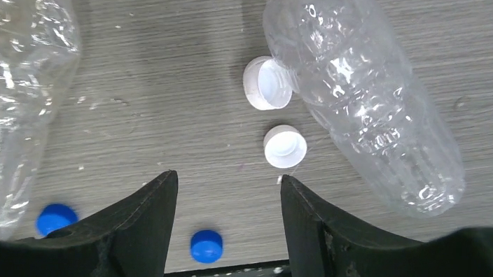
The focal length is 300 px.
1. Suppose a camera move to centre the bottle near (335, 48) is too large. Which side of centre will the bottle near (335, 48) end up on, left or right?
Left.
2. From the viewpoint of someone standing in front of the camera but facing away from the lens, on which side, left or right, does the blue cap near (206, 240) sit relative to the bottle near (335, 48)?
Left.
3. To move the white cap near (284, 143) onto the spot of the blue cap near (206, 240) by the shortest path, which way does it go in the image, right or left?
Left.
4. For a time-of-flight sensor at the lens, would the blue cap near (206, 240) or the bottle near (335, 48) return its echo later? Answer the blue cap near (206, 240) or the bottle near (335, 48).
The blue cap.
